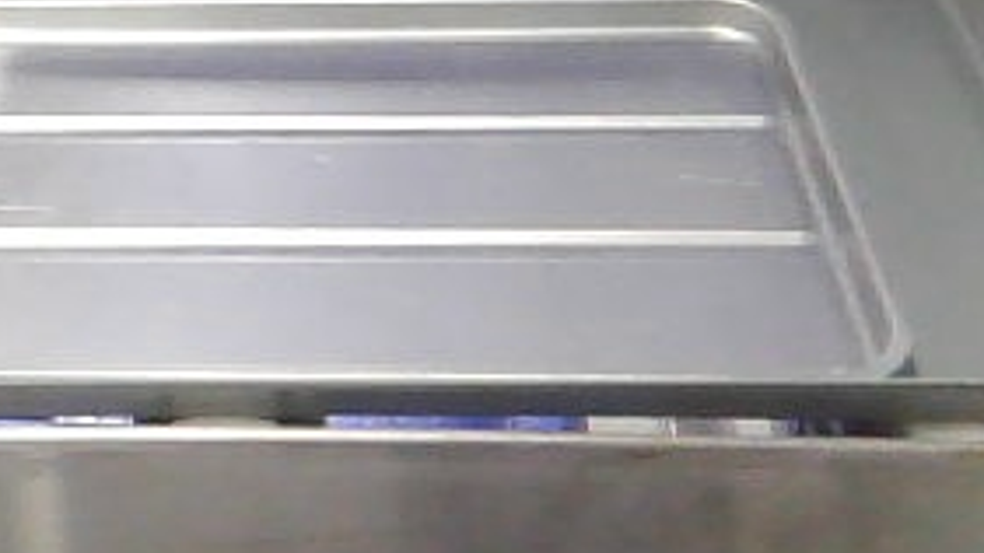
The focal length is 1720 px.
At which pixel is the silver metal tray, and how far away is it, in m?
(82, 117), 0.439 m
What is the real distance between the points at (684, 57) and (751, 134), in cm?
3.5
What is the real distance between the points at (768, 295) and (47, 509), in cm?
16.1
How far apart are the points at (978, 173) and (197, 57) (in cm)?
20.2
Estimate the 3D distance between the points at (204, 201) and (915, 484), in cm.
17.0
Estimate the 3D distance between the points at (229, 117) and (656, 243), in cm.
11.3
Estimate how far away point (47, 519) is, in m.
0.331
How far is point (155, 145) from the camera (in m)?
0.430
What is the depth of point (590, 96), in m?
0.439
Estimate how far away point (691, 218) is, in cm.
39.7
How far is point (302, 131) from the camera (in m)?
0.434
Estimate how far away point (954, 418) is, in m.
0.348
